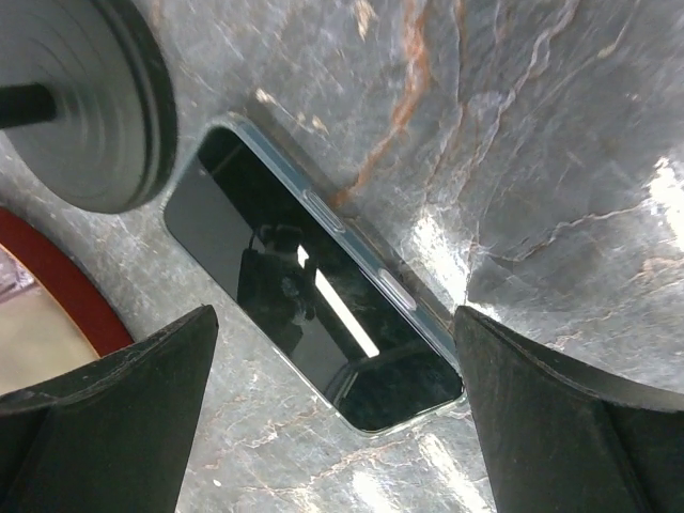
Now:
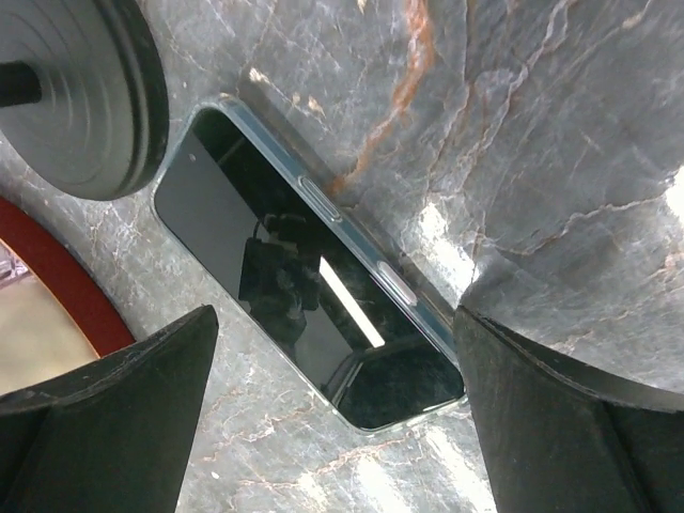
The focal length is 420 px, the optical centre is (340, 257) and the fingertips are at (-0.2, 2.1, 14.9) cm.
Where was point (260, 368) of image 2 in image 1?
[264, 374]
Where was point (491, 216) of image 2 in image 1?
[484, 225]
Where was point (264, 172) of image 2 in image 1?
[270, 186]
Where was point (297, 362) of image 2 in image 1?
[300, 367]
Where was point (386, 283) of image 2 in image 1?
[387, 289]
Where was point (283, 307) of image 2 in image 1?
[287, 314]
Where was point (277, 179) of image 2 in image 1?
[283, 192]
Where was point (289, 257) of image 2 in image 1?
[287, 267]
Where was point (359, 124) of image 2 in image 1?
[361, 141]
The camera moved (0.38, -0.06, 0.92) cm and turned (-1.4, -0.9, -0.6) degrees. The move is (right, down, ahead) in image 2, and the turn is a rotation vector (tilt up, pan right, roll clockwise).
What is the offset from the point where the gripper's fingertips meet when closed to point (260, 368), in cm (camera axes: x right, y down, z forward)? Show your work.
Match in image 1: (264, 374)
Lens distortion: small
Corrected for the turn = (264, 374) rotated by (1.4, 0.9, 0.6) degrees = (270, 362)
Shift in x = 270 − 260 = 10 px
Pixels from centre = 270 − 340 = -70 px
Depth = (focal length × move right − pixels from centre × move ahead) / shift = (420 × 0.38 − (-70) × 0.92) / 10 = (159.6 − (-64.4)) / 10 = 224 / 10 = 22.4 cm
Right of the camera = (x − centre x) × depth / focal length = (260 − 340) × 22.4 / 420 = -4.3 cm
Down from the camera = (y − centre y) × depth / focal length = (368 − 257) × 22.4 / 420 = 5.9 cm
Offset = (right, down, depth) − fingertips = (-4.3, 5.9, 22.4) − (-0.2, 2.1, 14.9) = (-4.1, 3.8, 7.5) cm
Would the fingertips close on that exact spot? no
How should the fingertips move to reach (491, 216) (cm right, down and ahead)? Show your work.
Match in image 1: (484, 225)
Lens distortion: small
Corrected for the turn = (484, 225) rotated by (1.4, 0.9, 0.6) degrees = (492, 216)
Shift in x = 492 − 491 = 1 px, too small to triangulate
Depth ≈ 13.2 cm
Right of the camera = (x − centre x) × depth / focal length = (491 − 340) × 13.2 / 420 = 4.7 cm
Down from the camera = (y − centre y) × depth / focal length = (216 − 257) × 13.2 / 420 = -1.3 cm
Offset = (right, down, depth) − fingertips = (4.7, -1.3, 13.2) − (-0.2, 2.1, 14.9) = (4.9, -3.4, -1.7) cm
Would the fingertips close on that exact spot? no
